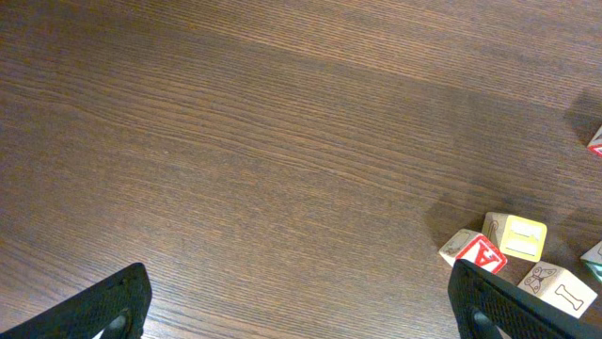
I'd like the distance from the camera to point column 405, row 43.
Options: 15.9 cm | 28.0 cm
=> 28.0 cm
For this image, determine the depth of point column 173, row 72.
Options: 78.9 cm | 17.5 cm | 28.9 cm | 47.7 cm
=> 28.9 cm
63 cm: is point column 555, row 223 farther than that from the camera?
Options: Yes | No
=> No
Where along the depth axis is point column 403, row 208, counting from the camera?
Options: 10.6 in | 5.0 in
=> 10.6 in
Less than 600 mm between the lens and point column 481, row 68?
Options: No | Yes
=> Yes
